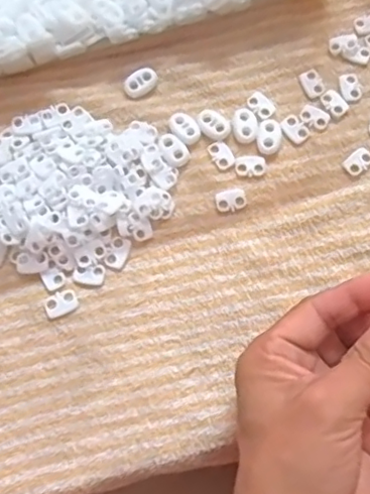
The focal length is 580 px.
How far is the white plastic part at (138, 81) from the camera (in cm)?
37.2
